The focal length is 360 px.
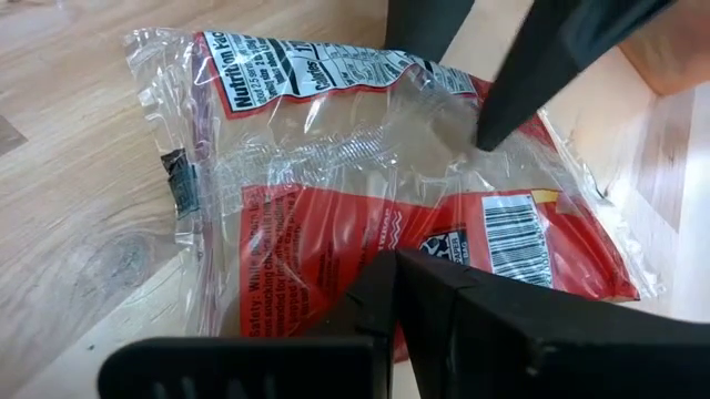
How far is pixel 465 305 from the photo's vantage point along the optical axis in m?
0.060

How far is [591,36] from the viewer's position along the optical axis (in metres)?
0.115

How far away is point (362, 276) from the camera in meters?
0.084

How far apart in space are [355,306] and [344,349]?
0.034 m

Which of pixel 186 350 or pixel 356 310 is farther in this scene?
pixel 356 310

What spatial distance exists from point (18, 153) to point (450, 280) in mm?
113

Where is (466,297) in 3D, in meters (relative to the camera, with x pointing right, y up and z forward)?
(0.018, -0.015, 0.059)

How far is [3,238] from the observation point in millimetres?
88

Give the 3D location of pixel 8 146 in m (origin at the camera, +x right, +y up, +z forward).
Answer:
(-0.091, 0.015, 0.093)

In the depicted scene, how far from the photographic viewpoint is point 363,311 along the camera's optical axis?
0.067 m

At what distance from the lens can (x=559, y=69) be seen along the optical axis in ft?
0.381

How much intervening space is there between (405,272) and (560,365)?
0.182 ft

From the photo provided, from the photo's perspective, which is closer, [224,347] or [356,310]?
[224,347]

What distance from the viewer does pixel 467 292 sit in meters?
0.061

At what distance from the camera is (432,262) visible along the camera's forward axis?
86 millimetres

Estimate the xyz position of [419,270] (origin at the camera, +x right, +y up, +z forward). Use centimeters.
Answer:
(1.4, -1.6, 8.4)

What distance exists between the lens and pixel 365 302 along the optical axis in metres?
0.071

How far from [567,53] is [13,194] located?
16.3 cm

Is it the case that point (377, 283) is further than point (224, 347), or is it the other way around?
point (377, 283)

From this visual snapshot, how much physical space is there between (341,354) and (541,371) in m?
0.020
